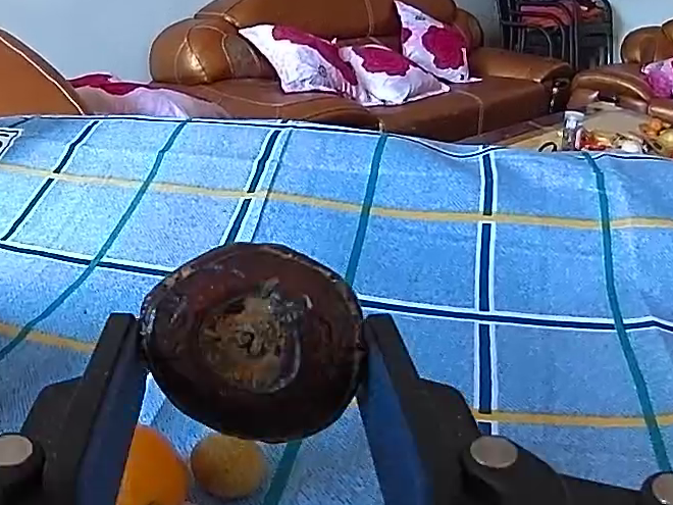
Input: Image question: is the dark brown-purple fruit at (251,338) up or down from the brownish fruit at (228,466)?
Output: up
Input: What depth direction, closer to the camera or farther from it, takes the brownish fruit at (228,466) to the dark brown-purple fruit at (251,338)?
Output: closer
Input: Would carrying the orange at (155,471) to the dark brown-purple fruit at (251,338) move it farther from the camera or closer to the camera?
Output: closer
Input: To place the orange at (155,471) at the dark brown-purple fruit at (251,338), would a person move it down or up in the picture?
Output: up
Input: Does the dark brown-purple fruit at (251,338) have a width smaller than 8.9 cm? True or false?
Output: true
